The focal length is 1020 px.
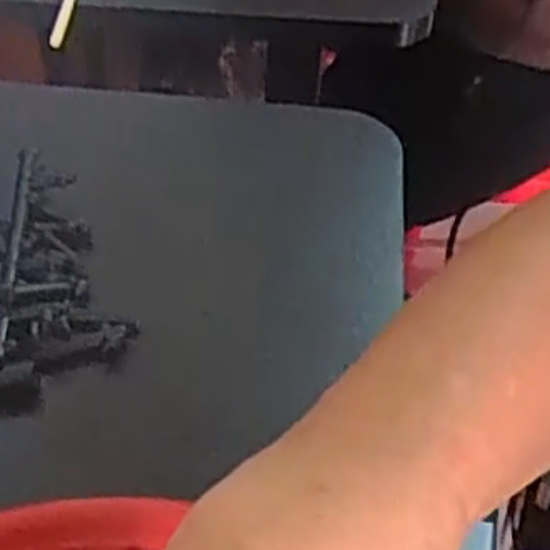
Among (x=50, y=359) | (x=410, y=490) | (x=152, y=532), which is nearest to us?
(x=410, y=490)

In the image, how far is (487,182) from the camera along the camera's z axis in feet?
3.365

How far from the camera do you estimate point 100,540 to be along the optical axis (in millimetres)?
289

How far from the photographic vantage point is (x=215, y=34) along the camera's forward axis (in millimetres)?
578

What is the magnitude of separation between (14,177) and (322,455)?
0.259 metres

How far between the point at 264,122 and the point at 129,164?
6.7 cm

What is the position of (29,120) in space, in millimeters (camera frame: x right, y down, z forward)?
(-112, -71, 465)

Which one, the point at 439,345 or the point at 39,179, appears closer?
the point at 439,345

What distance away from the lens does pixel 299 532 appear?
0.198 meters

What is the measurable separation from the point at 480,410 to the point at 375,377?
2.6cm

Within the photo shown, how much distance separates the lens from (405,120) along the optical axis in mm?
958

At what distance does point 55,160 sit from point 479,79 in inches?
21.67

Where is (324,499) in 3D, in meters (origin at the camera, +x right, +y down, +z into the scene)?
(0.010, 0.045, 0.205)

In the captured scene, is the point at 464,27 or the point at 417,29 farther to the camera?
the point at 464,27

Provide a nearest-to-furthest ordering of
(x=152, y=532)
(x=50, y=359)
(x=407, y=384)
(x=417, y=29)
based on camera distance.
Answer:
1. (x=407, y=384)
2. (x=152, y=532)
3. (x=50, y=359)
4. (x=417, y=29)

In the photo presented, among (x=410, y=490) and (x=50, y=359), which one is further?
(x=50, y=359)

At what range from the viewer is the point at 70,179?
43.4 cm

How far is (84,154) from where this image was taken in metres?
0.450

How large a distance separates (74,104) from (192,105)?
0.178 feet

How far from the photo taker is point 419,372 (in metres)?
0.238

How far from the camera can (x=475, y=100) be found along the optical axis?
0.936m

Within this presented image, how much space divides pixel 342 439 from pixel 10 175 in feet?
0.853

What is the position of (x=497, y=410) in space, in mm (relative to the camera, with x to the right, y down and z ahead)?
(50, 30, 232)
